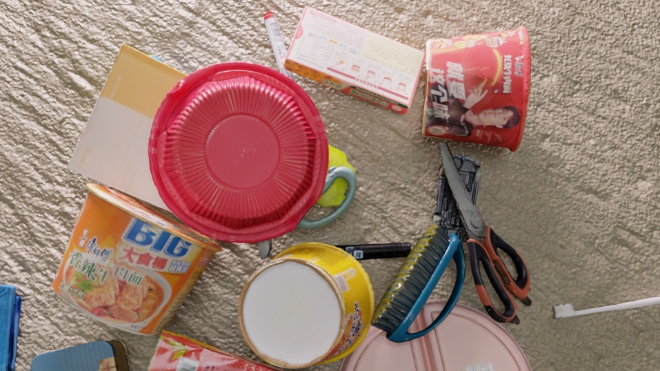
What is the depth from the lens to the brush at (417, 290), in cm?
69.6
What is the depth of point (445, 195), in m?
0.73
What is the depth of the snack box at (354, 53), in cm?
75.4
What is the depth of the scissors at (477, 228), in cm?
72.5
